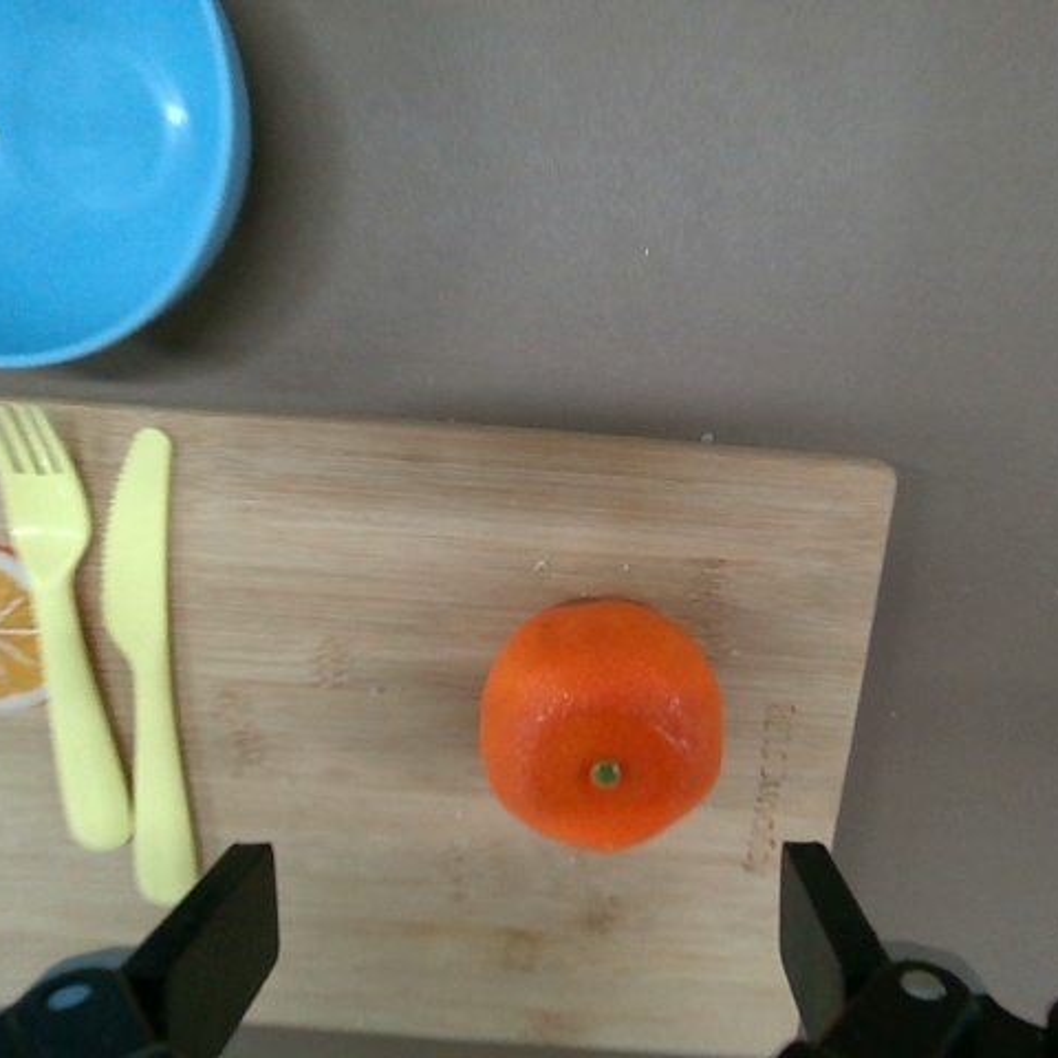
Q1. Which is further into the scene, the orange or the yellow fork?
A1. Of the orange and the yellow fork, the one farther from the camera is the yellow fork.

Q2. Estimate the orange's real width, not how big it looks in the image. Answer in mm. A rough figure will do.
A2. The orange measures 70 millimeters across.

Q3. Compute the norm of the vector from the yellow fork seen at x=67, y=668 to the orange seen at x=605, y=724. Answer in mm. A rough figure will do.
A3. The distance from the yellow fork to the orange is 185 millimeters.

